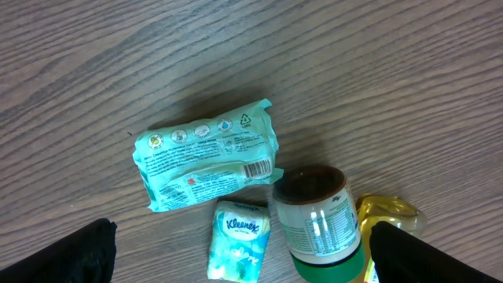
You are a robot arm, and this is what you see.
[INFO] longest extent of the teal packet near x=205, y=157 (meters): 0.120
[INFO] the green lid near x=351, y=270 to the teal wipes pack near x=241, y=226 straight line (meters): 0.099
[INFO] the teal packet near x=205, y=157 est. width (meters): 0.069
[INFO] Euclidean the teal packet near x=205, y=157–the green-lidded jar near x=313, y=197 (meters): 0.094
